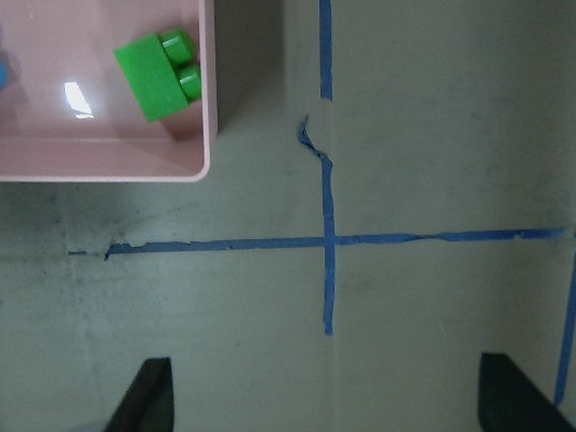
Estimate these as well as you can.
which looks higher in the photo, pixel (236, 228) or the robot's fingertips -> Pixel (236, 228)
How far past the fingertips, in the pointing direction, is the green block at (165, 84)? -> 0.256 m
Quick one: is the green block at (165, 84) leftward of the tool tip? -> Yes
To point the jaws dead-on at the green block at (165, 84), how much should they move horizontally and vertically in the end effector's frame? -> Left 0.111 m, up 0.116 m
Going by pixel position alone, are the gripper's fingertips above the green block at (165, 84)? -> No
